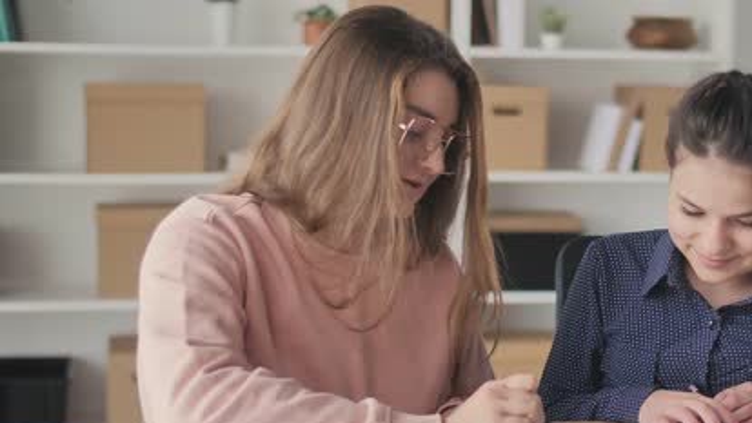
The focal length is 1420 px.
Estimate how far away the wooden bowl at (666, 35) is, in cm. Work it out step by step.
Edges: (625, 34), (697, 36)
Physical size ~ 22.3 cm
Apparent size = sqrt((697 - 625)**2 + (36 - 34)**2) = 72 px
Depth = focal length * physical size / apparent size = 1420 * 22.3 / 72 = 439.8 cm
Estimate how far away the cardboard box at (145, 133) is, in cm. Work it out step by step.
Edges: (85, 127), (206, 127)
Physical size ~ 34.9 cm
Apparent size = 206 - 85 = 121 px
Depth = focal length * physical size / apparent size = 1420 * 34.9 / 121 = 409.6 cm
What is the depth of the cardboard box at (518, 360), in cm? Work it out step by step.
Edges: (491, 358), (547, 357)
Physical size ~ 16.3 cm
Apparent size = sqrt((547 - 491)**2 + (358 - 357)**2) = 56 px
Depth = focal length * physical size / apparent size = 1420 * 16.3 / 56 = 413.3 cm
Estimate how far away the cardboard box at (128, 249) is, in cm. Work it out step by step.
Edges: (132, 202), (132, 298)
Physical size ~ 27.8 cm
Apparent size = 298 - 202 = 96 px
Depth = focal length * physical size / apparent size = 1420 * 27.8 / 96 = 411.2 cm
